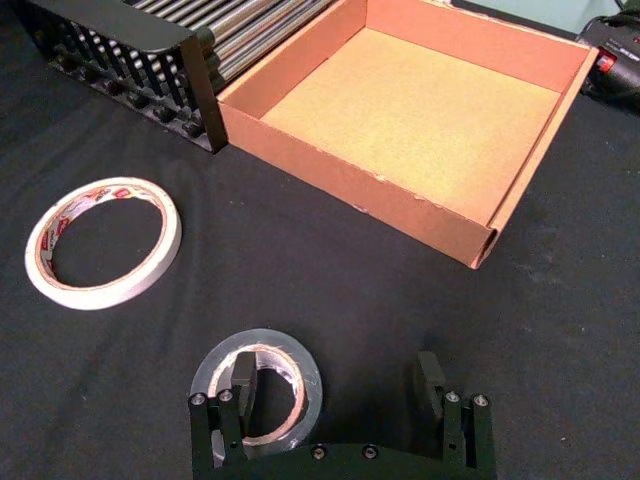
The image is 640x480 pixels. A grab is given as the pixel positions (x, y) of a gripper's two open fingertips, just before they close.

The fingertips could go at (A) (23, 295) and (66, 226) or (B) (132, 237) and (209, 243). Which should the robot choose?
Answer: B

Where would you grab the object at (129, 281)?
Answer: [[22, 300], [73, 265]]

